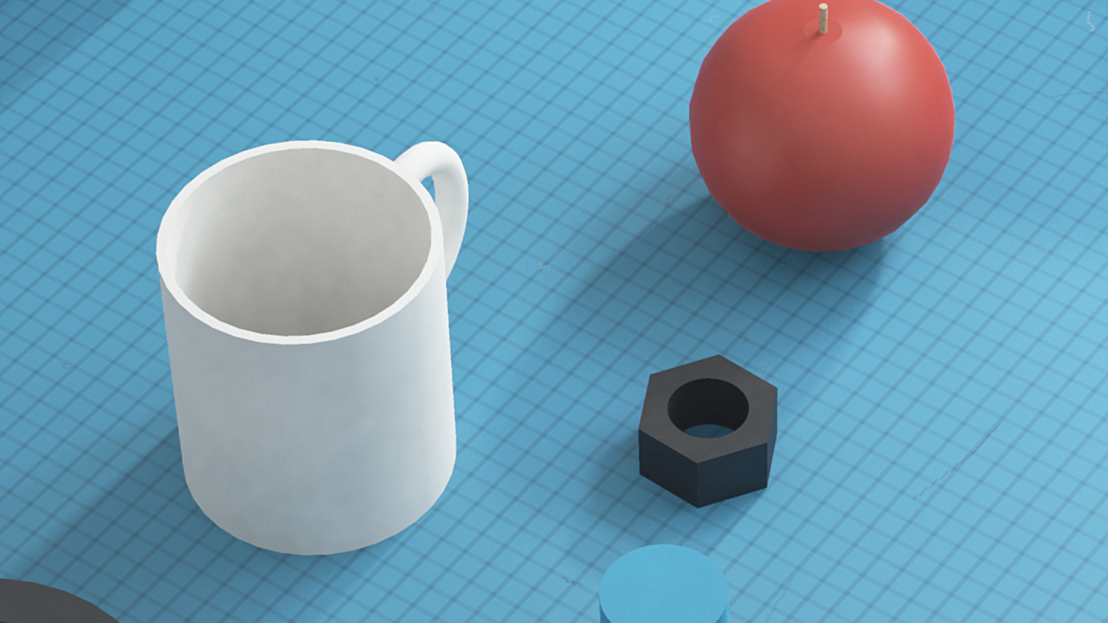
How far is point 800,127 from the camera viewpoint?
4.754ft

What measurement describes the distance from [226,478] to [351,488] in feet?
0.123

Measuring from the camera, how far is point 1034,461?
1.439 metres

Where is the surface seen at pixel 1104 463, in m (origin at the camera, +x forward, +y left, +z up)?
(1.437, -0.164, -0.045)

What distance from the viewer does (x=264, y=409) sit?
137.8 centimetres

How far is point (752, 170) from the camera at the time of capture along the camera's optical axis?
1458mm

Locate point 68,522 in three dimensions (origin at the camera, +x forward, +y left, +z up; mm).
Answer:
(1433, 144, -63)

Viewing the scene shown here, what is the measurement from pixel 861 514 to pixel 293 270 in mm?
185

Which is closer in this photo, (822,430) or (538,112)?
(822,430)

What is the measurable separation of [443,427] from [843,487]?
12.1 cm

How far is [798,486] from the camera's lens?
1434 millimetres

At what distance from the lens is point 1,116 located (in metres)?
1.555

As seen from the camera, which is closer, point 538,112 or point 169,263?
point 169,263

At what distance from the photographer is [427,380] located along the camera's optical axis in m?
1.396

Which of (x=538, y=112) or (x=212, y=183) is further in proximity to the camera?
(x=538, y=112)

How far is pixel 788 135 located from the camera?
1450mm

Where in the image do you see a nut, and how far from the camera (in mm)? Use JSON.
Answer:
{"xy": [708, 403], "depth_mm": 1446}

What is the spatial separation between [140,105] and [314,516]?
204 millimetres
